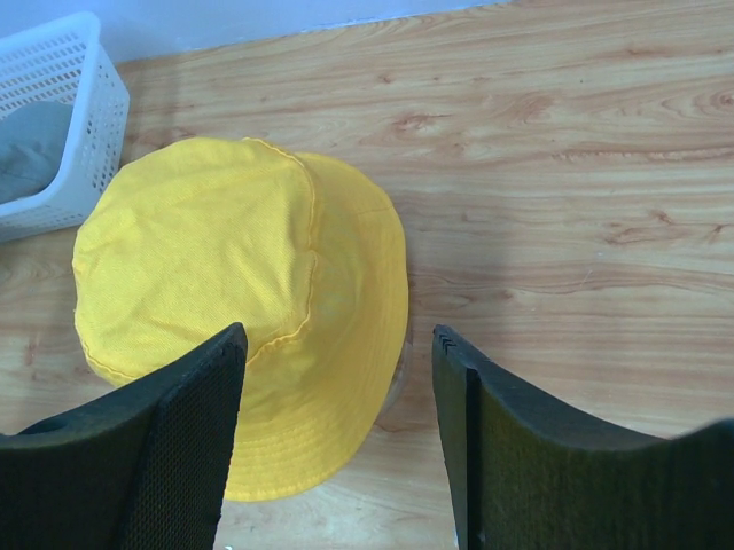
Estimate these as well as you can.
remaining stroke from fingertips to the brim (m) ... 0.028
the brim left/right from fingers (m; count right as positive) ... -0.035
